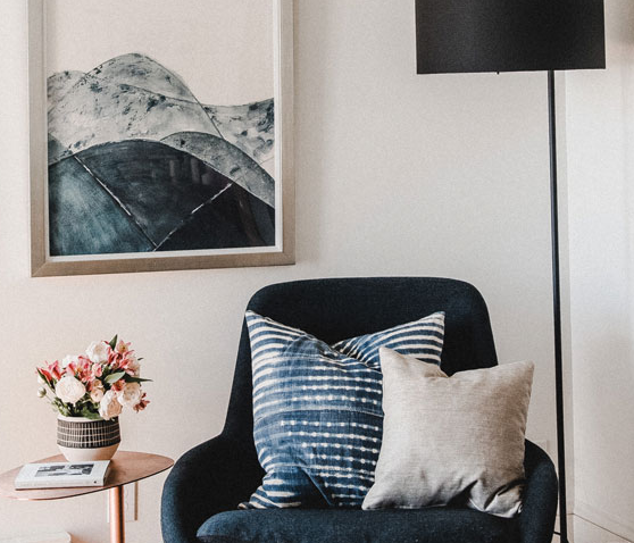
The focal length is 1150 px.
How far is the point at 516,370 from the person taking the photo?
3.11 meters

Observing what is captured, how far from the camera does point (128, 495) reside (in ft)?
11.7

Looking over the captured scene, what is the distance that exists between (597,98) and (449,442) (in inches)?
58.7

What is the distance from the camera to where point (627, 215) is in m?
3.70

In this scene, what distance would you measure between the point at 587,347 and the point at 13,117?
2.05 metres

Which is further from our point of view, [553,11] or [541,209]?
[541,209]

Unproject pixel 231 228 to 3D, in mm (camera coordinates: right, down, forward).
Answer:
(-275, -136, 3674)

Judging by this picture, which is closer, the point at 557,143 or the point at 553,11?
the point at 553,11

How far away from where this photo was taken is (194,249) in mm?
3638

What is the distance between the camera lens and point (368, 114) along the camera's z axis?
3.83 m

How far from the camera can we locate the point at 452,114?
12.8ft

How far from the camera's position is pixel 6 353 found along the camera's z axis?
3.47 metres

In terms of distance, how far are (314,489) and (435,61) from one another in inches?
50.9

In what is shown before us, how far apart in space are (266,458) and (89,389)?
52 centimetres

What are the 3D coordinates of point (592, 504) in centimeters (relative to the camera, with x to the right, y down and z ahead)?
(94, 80, 394)

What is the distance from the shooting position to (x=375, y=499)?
2.97m

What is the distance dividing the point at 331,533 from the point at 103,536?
3.70 feet

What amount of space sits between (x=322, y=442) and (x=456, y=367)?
54cm

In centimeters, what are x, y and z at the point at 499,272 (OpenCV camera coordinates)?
(62, 0, 397)

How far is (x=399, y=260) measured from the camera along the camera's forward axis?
3.87 m
